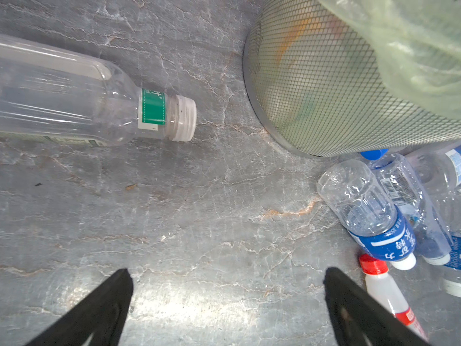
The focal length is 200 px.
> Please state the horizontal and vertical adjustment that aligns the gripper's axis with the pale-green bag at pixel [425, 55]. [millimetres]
right: 95 mm, up: 92 mm
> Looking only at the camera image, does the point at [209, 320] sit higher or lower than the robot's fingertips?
lower
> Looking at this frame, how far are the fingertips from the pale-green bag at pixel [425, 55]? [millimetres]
138 mm
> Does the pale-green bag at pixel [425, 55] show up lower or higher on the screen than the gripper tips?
higher
